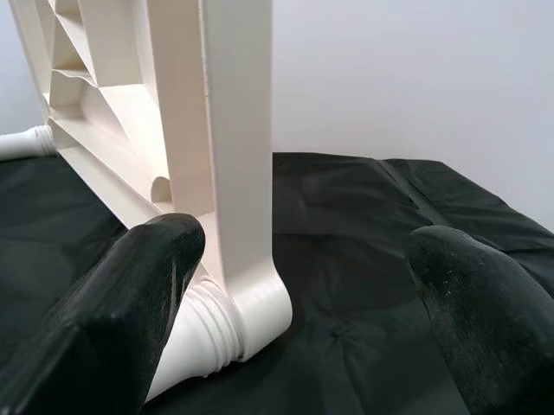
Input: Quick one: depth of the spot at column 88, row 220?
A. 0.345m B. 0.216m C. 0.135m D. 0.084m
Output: A
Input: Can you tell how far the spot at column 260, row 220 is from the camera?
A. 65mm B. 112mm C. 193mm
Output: C
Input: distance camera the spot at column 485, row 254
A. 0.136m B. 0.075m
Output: B
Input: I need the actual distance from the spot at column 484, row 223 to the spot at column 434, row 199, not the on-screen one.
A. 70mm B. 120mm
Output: A
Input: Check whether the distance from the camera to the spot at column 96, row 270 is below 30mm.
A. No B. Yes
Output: A
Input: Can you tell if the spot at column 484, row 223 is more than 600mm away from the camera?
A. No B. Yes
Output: A
